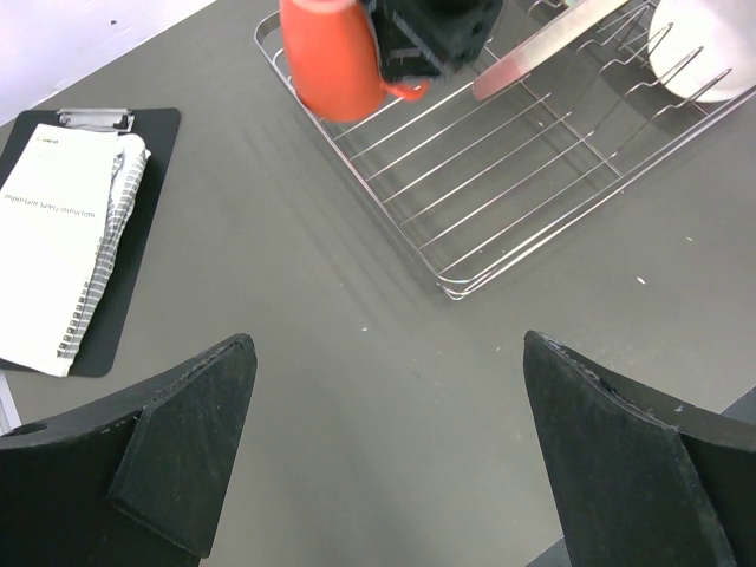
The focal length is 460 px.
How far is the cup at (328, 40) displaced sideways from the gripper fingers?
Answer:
3.9 cm to the left
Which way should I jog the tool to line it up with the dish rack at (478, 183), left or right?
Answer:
right
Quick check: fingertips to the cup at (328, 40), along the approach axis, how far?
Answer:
23.3 cm
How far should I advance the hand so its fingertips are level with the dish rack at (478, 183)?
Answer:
28.9 cm
